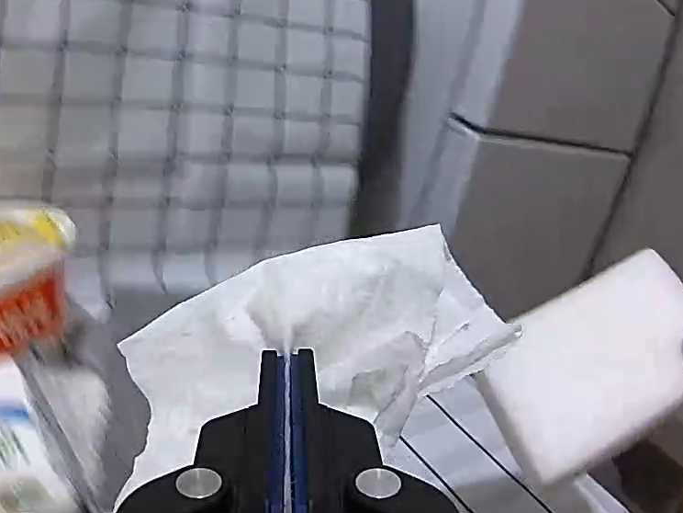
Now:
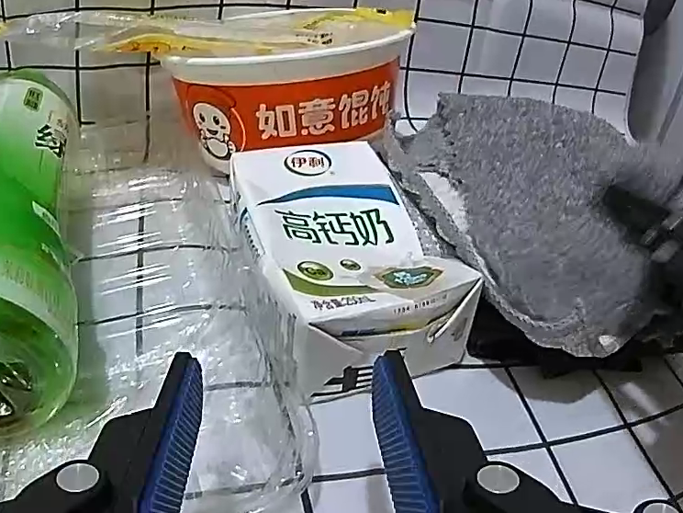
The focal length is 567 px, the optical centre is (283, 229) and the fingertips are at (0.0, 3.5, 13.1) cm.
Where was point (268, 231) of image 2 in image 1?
out of view
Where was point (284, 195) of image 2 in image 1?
out of view
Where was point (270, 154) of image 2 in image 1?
out of view
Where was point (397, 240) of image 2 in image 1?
[24, 455]
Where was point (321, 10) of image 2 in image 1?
[6, 213]
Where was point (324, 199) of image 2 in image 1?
out of view
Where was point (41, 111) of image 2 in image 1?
out of view
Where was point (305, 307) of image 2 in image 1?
out of view
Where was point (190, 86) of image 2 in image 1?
out of view
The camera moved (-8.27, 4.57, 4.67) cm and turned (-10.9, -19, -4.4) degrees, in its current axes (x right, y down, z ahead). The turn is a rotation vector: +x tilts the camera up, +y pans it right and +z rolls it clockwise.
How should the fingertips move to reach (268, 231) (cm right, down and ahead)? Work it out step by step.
Same point in image 1: out of view, so can't triangulate
Depth: about 20.0 cm
Right of the camera = (x - centre x) * depth / focal length = (268 - 283) * 20.0 / 567 = -0.5 cm
Down from the camera = (y - centre y) * depth / focal length = (231 - 229) * 20.0 / 567 = 0.1 cm
From the fingertips = (right, down, depth) - fingertips = (-0.5, 0.1, 20.0) - (0.0, 3.5, 13.1) = (-0.5, -3.4, 6.9) cm
If I closed now, would that point be between the fingertips? no
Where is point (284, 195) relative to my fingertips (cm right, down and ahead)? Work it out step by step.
Same point in image 1: out of view, so can't triangulate
Depth: about 22.3 cm
Right of the camera = (x - centre x) * depth / focal length = (284 - 283) * 22.3 / 567 = 0.0 cm
Down from the camera = (y - centre y) * depth / focal length = (195 - 229) * 22.3 / 567 = -1.3 cm
From the fingertips = (right, down, depth) - fingertips = (0.0, -1.3, 22.3) - (0.0, 3.5, 13.1) = (0.0, -4.8, 9.2) cm
If I closed now, would that point be between the fingertips? no
